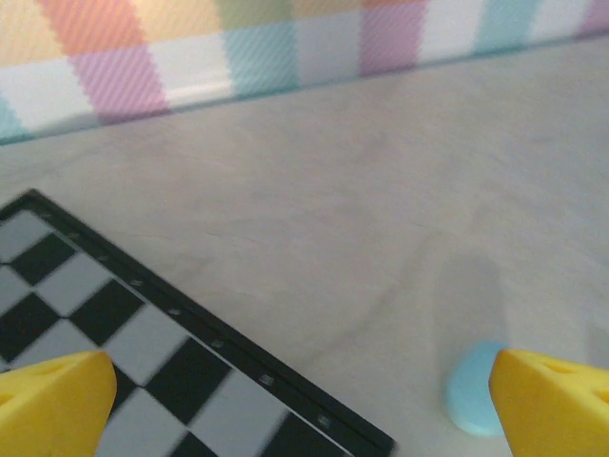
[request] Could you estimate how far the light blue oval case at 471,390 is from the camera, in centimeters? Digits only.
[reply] 22.5
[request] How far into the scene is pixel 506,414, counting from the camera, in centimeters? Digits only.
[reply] 8.9
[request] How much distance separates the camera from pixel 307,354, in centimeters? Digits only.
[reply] 27.0
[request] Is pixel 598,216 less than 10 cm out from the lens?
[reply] no
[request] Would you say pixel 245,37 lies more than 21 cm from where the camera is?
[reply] yes
